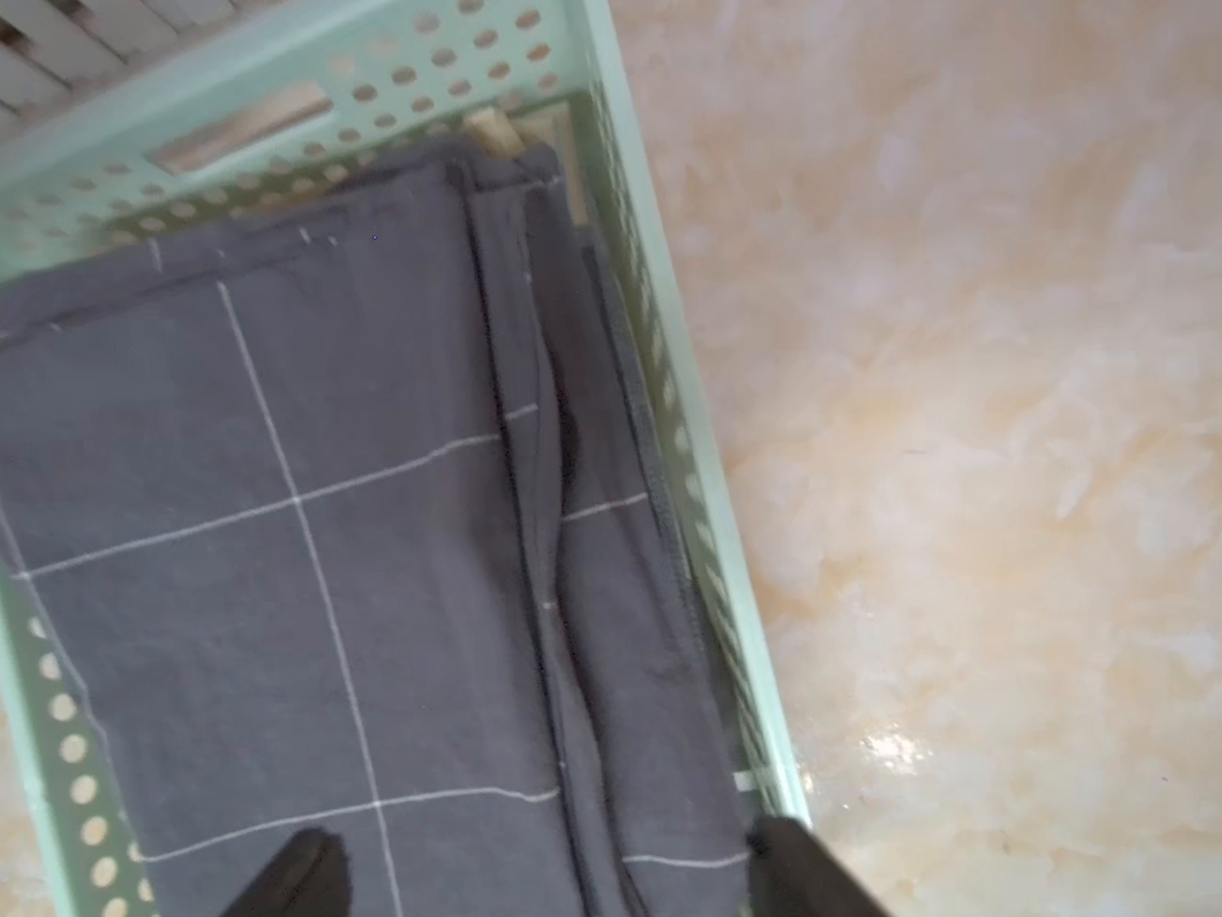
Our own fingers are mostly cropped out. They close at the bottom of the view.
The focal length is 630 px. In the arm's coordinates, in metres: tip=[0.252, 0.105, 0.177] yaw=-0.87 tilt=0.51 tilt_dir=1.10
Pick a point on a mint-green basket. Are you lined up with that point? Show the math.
Mint-green basket: pixel (418, 39)
Where the gripper would land: (609, 690)
Offset right in the picture ≈ -0.062 m
Offset up in the picture ≈ 0.192 m
Picture right, in the arm's axes = (cos(yaw), sin(yaw)) = (cos(-0.87), sin(-0.87)) = (0.645, -0.764)
Picture up, in the arm's axes = (-sin(yaw), cos(yaw)) = (0.764, 0.645)
Move = offset right × picture right + offset up × picture up = -0.062 × (0.645, -0.764) + 0.192 × (0.764, 0.645) = (0.107, 0.171) m
Target = tip + move = (0.252, 0.105) + (0.107, 0.171) = (0.359, 0.276) m
Distance to move = √(0.107² + 0.171²) = 0.202 m
Lined up (within 0.02 m)? 0.202 ≥ 0.02, so no
